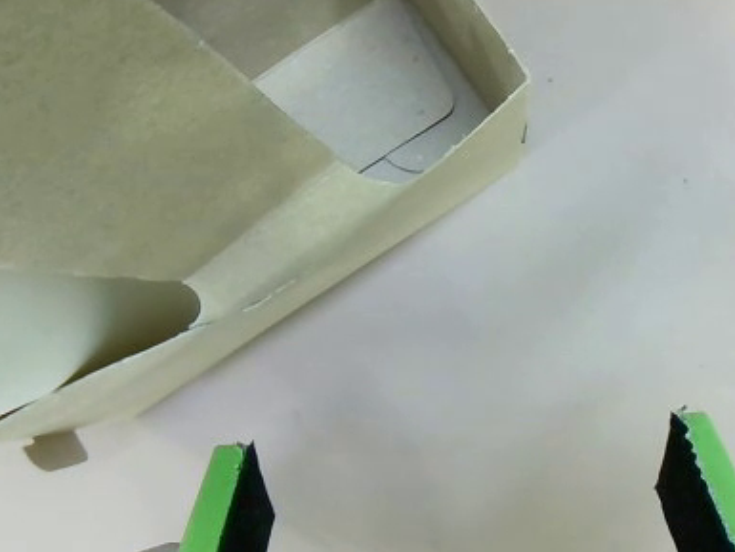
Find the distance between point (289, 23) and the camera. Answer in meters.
0.239 m, roughly.

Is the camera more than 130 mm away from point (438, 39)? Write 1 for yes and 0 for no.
1

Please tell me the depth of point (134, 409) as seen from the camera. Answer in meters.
Depth: 0.250 m.

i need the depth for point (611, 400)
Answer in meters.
Approximately 0.225 m.

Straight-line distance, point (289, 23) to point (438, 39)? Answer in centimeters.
Estimated: 5.5 cm.

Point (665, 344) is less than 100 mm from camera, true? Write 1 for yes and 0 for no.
0

